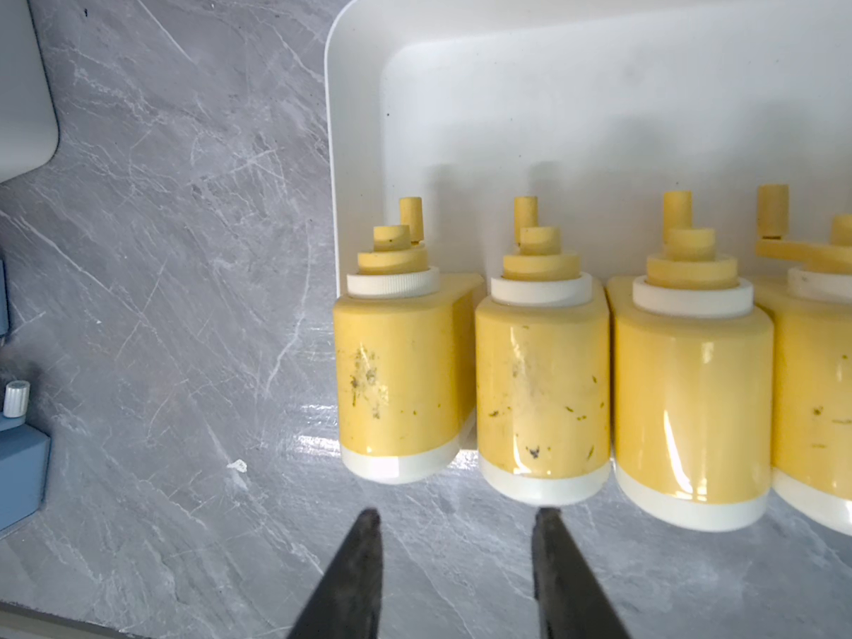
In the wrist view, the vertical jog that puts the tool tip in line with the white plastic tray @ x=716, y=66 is 6.7 cm up.
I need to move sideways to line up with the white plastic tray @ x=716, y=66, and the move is 10.9 cm right.
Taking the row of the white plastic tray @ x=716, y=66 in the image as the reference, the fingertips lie below it.
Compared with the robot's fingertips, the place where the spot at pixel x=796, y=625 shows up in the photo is lower.
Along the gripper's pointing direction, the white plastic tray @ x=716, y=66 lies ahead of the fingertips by 15.7 cm.
